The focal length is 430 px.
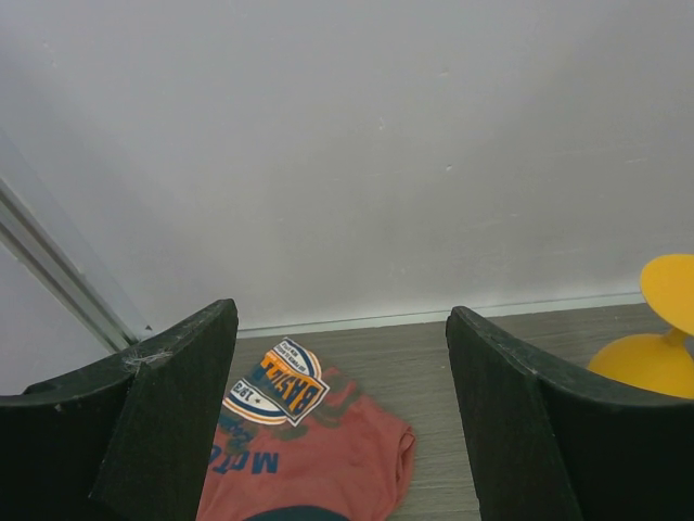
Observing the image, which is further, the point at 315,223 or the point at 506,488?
the point at 315,223

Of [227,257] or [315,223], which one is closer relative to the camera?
[315,223]

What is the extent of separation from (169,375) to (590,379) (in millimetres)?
88

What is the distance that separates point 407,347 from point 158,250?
1.132ft

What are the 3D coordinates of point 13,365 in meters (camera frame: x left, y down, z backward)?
(0.374, 0.115, -0.470)

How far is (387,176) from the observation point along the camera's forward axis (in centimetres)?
45.8

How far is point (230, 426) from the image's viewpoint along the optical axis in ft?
1.686

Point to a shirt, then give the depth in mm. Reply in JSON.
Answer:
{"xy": [325, 456], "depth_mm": 469}

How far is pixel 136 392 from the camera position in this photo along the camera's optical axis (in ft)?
0.257

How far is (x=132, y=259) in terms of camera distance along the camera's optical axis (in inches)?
21.22

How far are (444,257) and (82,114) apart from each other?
426 mm

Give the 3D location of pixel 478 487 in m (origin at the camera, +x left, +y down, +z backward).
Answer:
(-0.036, 0.061, -0.115)

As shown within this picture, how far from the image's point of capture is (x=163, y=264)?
546 mm

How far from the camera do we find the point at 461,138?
42.7 cm

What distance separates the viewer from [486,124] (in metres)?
0.416

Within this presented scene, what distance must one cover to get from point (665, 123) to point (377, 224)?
30.7 centimetres

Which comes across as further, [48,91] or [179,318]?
[179,318]

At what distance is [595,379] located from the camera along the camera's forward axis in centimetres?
8.4
